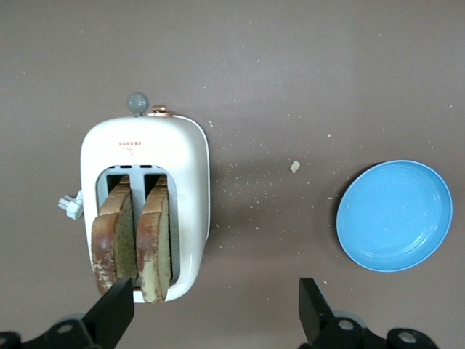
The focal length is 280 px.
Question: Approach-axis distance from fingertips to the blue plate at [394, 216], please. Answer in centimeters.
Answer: 32.3

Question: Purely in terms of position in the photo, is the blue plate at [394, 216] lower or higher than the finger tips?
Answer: higher

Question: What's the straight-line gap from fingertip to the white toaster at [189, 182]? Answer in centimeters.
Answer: 16.4

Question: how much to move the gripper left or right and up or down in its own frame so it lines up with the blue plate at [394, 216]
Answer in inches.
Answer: right: 11.3 and down: 1.3

